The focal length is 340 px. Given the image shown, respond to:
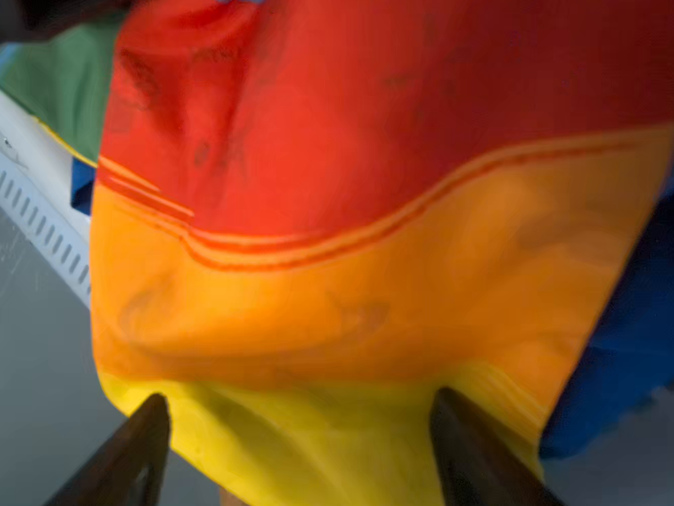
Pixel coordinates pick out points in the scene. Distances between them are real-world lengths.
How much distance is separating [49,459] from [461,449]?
1.250ft

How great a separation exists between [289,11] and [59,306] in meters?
0.310

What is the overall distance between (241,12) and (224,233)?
0.167ft

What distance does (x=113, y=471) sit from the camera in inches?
2.58

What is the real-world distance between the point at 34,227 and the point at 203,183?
27.6 centimetres

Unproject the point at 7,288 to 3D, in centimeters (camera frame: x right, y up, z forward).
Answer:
(-29.4, -3.0, 27.3)

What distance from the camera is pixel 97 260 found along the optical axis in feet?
0.316

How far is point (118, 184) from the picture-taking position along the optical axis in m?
0.090

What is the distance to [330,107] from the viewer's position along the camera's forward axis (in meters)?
0.075

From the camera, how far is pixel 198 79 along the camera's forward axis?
8.3 centimetres

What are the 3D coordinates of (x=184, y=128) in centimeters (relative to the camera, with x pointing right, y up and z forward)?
(-4.1, 3.1, 8.6)

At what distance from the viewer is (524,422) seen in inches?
3.53

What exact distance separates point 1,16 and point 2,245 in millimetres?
311

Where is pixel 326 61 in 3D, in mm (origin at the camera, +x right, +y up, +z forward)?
(-2, 39, 72)

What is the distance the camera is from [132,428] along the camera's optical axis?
0.074 metres

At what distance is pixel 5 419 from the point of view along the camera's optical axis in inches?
11.73

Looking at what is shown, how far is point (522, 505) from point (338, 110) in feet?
0.253

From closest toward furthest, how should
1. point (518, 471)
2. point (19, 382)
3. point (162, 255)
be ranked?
1. point (518, 471)
2. point (162, 255)
3. point (19, 382)

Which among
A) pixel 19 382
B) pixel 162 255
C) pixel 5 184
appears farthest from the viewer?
pixel 19 382

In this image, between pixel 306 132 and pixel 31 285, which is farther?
pixel 31 285

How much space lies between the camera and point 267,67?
75mm

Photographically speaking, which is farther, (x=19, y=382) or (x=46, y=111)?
(x=19, y=382)

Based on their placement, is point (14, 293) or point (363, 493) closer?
point (363, 493)
